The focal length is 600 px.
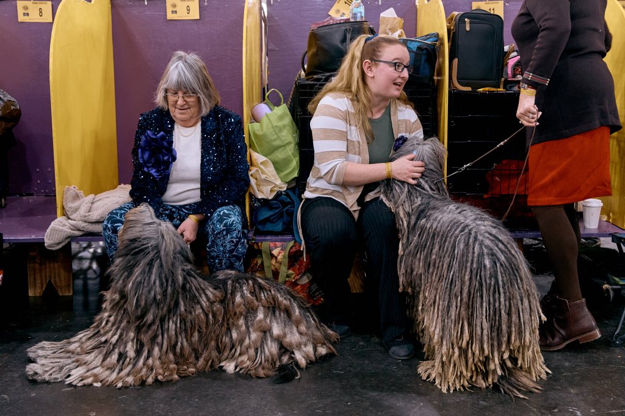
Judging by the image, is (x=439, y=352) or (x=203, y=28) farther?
(x=203, y=28)

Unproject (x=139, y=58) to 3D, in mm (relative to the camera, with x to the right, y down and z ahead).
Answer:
(-1075, -927, 3730)

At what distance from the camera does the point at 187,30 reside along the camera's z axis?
147 inches

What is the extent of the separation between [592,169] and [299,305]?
1.34m

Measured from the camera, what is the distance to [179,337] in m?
2.35

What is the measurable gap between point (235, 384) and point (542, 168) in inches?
59.9

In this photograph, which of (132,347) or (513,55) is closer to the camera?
(132,347)

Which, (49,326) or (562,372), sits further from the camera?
(49,326)

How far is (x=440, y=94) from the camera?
3.18 meters

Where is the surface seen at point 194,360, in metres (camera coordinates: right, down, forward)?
(-0.47, 0.61, 2.38)

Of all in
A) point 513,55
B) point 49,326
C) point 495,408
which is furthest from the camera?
point 513,55

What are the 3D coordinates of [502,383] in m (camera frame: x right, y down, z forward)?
(0.71, 0.66, 2.23)

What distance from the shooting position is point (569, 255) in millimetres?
2508

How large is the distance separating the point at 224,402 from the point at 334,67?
1763mm

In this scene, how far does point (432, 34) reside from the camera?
314cm

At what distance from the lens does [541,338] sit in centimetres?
259

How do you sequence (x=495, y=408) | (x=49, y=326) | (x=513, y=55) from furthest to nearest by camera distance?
1. (x=513, y=55)
2. (x=49, y=326)
3. (x=495, y=408)

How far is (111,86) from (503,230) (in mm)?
2547

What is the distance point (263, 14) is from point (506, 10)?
151 centimetres

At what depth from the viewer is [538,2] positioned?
92.4 inches

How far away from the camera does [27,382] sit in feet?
7.57

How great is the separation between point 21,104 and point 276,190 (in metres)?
1.91

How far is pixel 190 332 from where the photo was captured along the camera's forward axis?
93.0 inches
